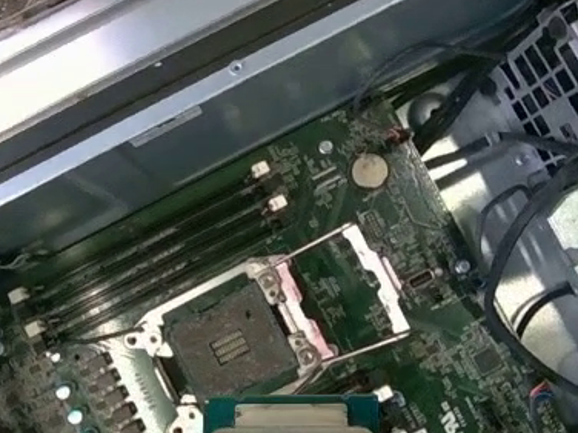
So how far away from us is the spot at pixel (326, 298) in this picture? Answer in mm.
339 millimetres

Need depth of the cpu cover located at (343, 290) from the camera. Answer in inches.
13.4 inches

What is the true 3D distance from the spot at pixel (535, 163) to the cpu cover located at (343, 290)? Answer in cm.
13.4 centimetres

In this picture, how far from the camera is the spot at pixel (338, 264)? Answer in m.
0.341 metres

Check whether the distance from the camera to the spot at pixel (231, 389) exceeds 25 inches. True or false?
false

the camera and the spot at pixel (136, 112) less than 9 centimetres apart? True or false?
false

